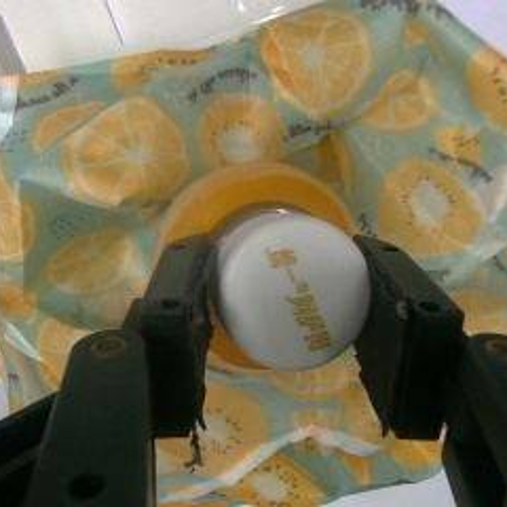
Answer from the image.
To head to the white cap at (292, 290), should the lemon-print cloth at (364, 91) move down or up in the image? -> down
From this view, does the white cap at (292, 290) appear wider than 1 cm? Answer yes or no. -> yes
Tell me: right or left, which way does the lemon-print cloth at (364, 91) have to move to be centred across the width of the photo? -> left
would the lemon-print cloth at (364, 91) travel farther from the camera or closer to it on its way to the white cap at (292, 290)? -> closer
